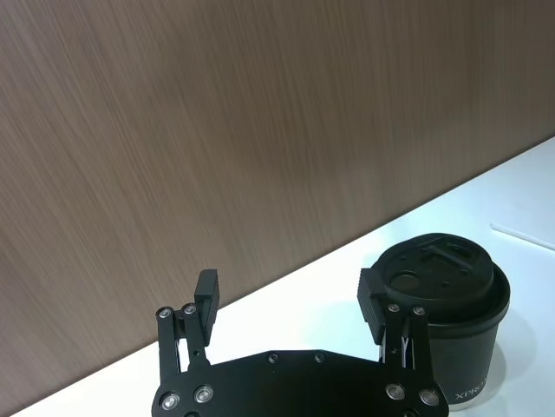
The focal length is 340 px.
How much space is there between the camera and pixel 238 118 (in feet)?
1.184

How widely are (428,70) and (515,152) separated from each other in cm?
25.4

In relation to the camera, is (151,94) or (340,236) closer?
(151,94)

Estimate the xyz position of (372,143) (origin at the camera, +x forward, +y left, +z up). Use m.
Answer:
(0.444, -0.125, 0.087)

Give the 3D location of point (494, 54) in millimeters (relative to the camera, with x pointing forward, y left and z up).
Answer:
(484, -313, 224)

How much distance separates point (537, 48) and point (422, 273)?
1.675 feet

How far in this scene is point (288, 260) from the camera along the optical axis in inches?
17.40

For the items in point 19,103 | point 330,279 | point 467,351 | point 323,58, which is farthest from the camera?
point 330,279

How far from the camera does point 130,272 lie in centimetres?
36.0

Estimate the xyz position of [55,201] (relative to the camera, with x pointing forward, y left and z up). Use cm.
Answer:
(31.2, 20.3, 0.8)

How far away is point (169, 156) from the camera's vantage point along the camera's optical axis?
0.343m

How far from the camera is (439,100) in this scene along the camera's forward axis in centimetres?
46.9

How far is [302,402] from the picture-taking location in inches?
4.38

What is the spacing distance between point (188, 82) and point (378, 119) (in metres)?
0.241

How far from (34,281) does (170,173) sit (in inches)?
6.49

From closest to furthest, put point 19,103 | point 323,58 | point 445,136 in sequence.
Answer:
point 19,103, point 323,58, point 445,136

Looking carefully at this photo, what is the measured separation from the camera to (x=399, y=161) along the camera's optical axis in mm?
473

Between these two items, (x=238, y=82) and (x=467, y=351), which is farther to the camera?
(x=238, y=82)

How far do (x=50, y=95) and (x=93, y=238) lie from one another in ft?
0.442

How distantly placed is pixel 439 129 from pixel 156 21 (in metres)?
0.391

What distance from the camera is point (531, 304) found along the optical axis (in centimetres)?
30.4

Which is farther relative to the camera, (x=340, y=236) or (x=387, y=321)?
(x=340, y=236)

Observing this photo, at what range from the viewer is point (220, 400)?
114 mm
